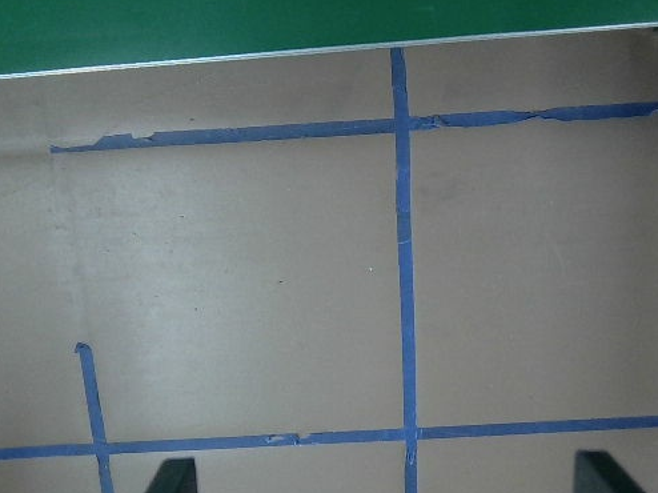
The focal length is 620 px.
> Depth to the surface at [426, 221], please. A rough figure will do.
45 centimeters
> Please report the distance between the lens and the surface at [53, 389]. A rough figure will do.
48 centimeters
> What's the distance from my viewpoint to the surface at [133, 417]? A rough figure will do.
49 centimeters
